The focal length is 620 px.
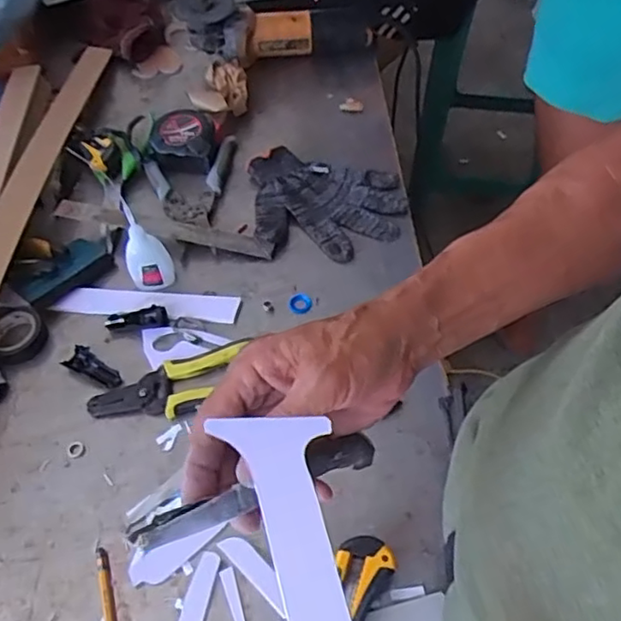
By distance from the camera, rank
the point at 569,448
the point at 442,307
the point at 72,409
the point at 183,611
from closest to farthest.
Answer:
the point at 569,448, the point at 442,307, the point at 183,611, the point at 72,409

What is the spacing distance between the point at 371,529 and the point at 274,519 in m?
0.255

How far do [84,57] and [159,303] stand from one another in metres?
0.493

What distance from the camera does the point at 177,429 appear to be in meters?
0.558

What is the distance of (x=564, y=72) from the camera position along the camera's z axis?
86.1cm

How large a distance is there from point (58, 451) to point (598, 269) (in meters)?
0.466

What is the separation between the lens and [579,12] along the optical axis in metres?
0.807

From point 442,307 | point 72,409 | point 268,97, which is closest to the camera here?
point 442,307

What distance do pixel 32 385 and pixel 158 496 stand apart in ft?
0.596

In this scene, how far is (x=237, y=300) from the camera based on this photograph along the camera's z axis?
2.096 ft

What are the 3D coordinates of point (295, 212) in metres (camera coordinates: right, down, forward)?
(-0.018, -0.110, 0.697)

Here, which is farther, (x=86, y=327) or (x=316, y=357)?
(x=86, y=327)

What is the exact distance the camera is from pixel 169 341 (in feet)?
2.023

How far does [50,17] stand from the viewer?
94.0 centimetres

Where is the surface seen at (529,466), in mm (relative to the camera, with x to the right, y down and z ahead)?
(104, 74, 297)

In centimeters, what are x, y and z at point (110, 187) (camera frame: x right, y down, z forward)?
(-24.7, -15.2, 75.4)

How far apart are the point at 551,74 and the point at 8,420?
0.816 meters

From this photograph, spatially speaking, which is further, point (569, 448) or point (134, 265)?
point (134, 265)

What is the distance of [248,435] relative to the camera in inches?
10.34

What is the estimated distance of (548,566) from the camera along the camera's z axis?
27.4 cm

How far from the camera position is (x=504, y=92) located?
1.966 m

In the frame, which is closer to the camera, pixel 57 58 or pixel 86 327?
pixel 86 327

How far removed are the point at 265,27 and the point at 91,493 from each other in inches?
25.53
